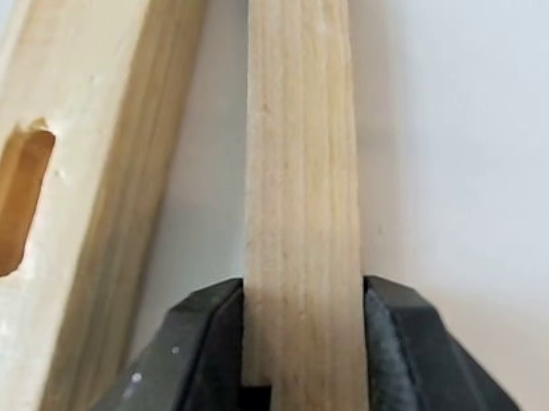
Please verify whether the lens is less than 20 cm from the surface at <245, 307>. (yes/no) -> yes
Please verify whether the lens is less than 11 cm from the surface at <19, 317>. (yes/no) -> yes
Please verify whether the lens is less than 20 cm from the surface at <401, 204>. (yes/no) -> yes
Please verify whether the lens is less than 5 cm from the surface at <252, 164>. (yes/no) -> no
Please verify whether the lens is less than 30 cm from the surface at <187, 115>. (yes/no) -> yes
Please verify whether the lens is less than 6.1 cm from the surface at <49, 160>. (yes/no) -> no
